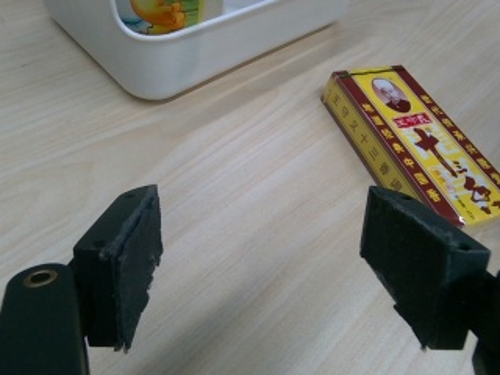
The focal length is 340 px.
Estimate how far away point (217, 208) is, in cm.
17.6
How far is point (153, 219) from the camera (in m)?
0.090
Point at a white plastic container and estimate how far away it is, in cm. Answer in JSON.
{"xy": [158, 64], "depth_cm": 18.0}
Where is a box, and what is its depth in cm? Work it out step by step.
Pixel: (424, 161)
Edges: (342, 71), (479, 222)
Size in pixels = √((479 − 342)² + (222 − 71)²) = 204 px
True size ≈ 11.8 cm
Depth = focal length × true size ÷ size in pixels = 340 × 11.8 ÷ 204 = 19.7 cm
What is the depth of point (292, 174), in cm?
19.7
